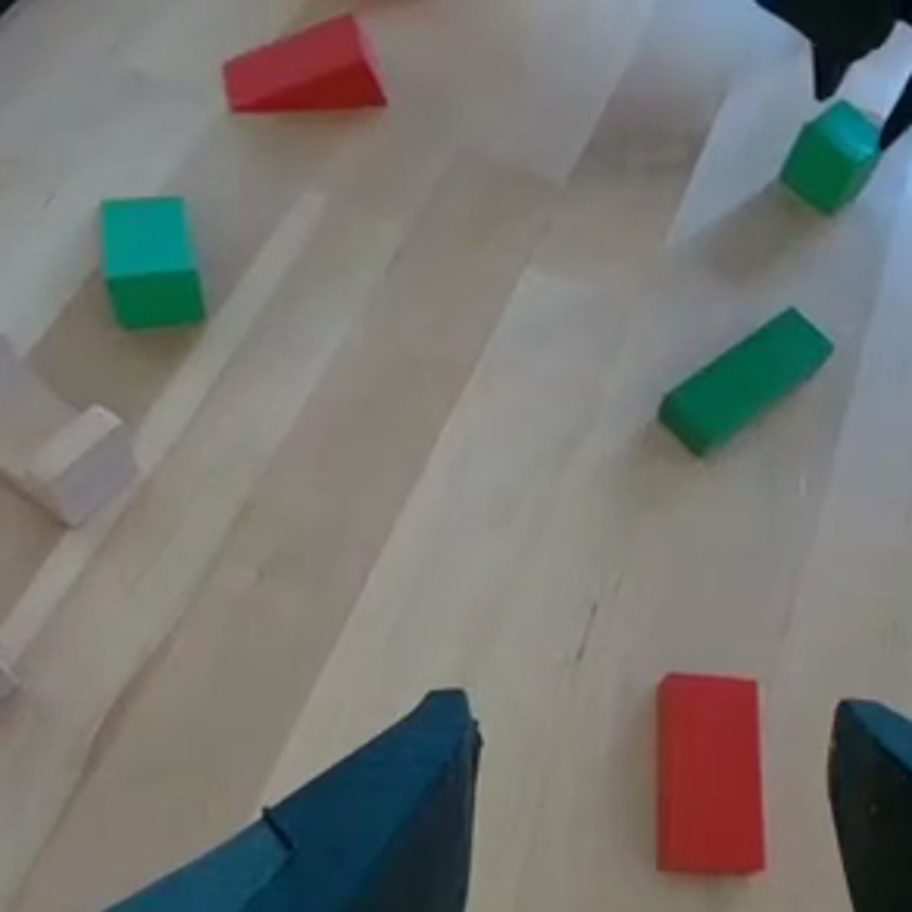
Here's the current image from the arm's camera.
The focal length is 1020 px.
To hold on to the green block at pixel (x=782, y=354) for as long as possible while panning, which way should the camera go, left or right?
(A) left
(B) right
B
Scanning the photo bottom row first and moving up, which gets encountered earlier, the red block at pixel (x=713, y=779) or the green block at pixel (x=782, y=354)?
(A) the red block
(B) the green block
A
